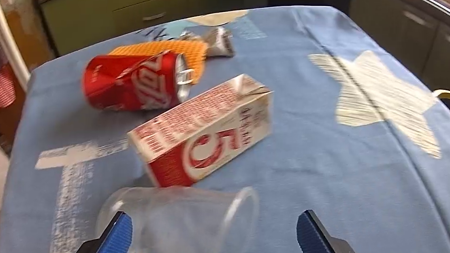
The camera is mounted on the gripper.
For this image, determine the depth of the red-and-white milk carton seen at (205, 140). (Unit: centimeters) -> about 18.0 centimeters
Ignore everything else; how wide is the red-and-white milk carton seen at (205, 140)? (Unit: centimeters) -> about 6.1 centimeters
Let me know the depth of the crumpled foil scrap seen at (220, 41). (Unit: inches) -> about 12.9 inches
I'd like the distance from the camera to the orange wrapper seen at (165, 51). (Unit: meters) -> about 0.237 meters
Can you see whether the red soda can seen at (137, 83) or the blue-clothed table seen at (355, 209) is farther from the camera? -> the red soda can
